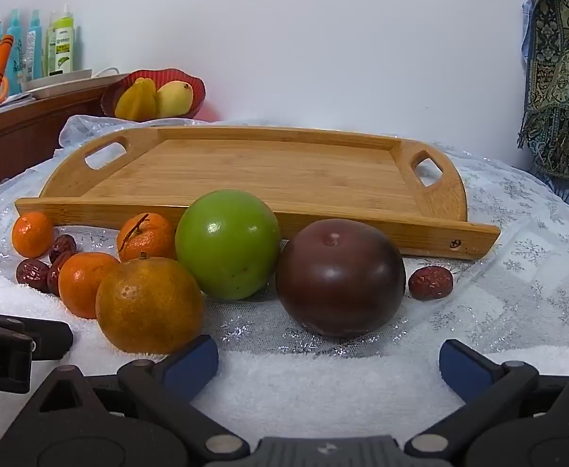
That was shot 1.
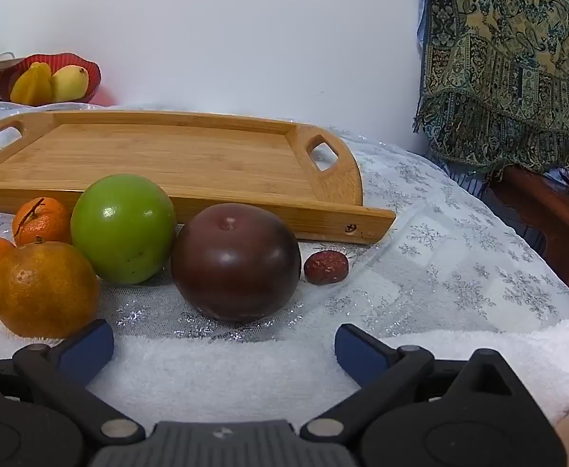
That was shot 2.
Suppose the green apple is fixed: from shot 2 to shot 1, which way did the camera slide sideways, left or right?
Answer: left
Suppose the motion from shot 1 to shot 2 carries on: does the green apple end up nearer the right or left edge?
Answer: left
